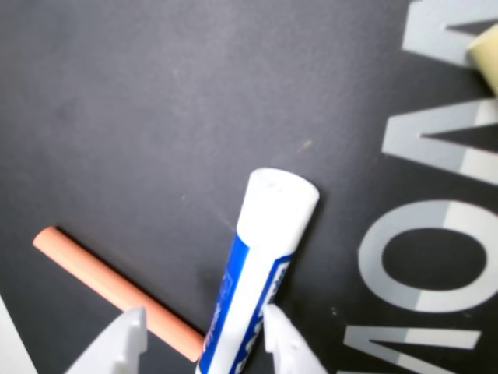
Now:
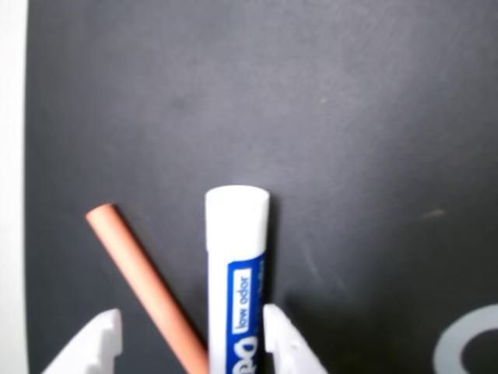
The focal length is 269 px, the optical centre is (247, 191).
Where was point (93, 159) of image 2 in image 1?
[19, 188]
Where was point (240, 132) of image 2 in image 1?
[125, 122]
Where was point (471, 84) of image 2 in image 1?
[290, 16]
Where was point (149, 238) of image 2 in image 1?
[91, 246]
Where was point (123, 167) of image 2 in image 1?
[44, 188]
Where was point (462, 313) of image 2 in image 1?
[362, 226]
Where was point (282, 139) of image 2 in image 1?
[161, 117]
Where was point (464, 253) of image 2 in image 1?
[342, 172]
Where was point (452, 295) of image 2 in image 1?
[347, 213]
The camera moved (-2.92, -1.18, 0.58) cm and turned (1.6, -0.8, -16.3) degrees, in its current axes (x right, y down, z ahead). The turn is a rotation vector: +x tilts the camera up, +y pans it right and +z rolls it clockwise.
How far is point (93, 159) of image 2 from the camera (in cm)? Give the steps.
Match in image 1: (19, 188)
Lens distortion: small
With the camera's turn undone = (19, 188) rotated by (-1.6, 0.8, 16.3) degrees = (35, 133)
Shift in x = 35 - 93 = -58 px
Pixels from centre = 35 - 247 = -212 px
Depth = (focal length · move right - pixels from centre · move ahead) / shift = (269 · (-2.92) - (-212) · 0.58) / (-58) = (-785.48 - (-122.96)) / (-58) = -662.52 / (-58) = 11.4 cm
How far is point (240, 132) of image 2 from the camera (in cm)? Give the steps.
Match in image 1: (125, 122)
Lens distortion: small
With the camera's turn undone = (125, 122) rotated by (-1.6, 0.8, 16.3) degrees = (153, 100)
Shift in x = 153 - 240 = -87 px
Pixels from centre = 153 - 247 = -94 px
Depth = (focal length · move right - pixels from centre · move ahead) / shift = (269 · (-2.92) - (-94) · 0.58) / (-87) = (-785.48 - (-54.52)) / (-87) = -730.96 / (-87) = 8.4 cm
